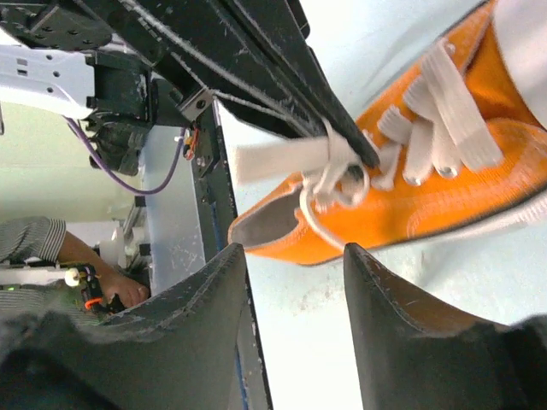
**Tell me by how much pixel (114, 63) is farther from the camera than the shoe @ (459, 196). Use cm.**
28.8

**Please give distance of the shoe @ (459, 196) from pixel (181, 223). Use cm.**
55.0

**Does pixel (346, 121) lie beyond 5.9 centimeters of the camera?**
yep

